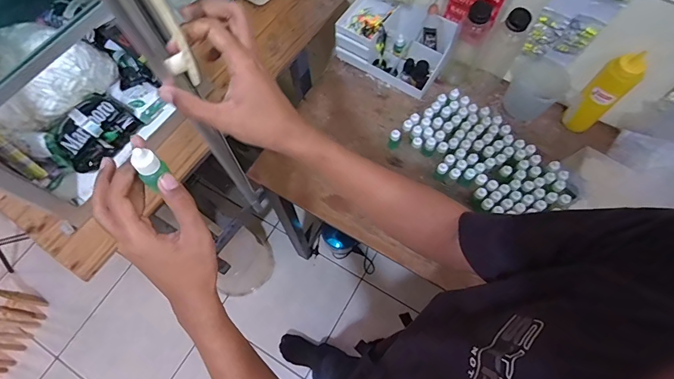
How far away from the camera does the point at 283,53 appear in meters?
0.79

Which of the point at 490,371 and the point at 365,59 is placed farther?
the point at 365,59

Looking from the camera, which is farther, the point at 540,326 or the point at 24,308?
the point at 24,308

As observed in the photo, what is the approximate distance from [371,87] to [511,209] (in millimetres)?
392

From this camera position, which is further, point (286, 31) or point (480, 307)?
point (286, 31)

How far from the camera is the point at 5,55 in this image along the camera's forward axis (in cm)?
55.8

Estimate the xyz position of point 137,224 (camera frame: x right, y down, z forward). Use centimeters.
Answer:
(-16.2, 2.8, 31.2)

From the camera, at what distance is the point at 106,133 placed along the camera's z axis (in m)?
0.66

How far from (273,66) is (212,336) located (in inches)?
22.50

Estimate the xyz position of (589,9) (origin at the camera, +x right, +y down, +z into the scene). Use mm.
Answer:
(413, -293, 627)

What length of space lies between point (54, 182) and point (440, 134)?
69.7 centimetres

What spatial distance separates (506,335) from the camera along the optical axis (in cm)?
29.7

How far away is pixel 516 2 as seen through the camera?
688 millimetres

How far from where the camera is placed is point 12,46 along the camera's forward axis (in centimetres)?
58.6

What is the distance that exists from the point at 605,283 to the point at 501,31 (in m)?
0.64

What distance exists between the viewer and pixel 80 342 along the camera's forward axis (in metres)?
1.35

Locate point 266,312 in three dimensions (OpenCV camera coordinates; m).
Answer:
(-0.253, 0.441, 1.377)

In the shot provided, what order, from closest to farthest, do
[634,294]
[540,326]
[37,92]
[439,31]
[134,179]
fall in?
[634,294] < [540,326] < [134,179] < [37,92] < [439,31]

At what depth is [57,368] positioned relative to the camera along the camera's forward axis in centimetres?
134.0

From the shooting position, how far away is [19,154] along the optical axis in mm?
595

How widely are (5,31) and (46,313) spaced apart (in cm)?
115.5

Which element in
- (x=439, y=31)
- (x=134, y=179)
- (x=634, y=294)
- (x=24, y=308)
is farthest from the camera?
(x=24, y=308)

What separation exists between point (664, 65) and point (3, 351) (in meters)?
1.91
